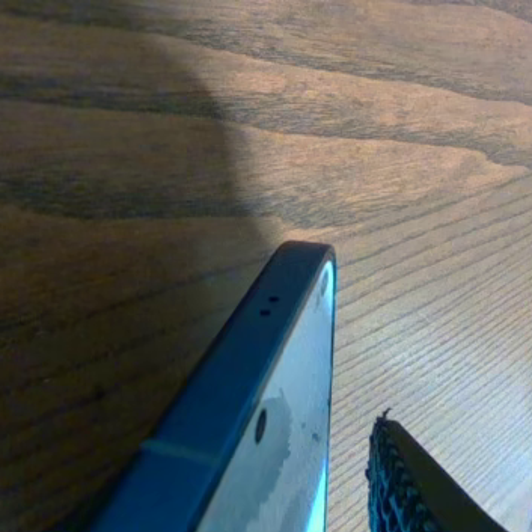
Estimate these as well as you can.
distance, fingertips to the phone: 4.3 centimetres
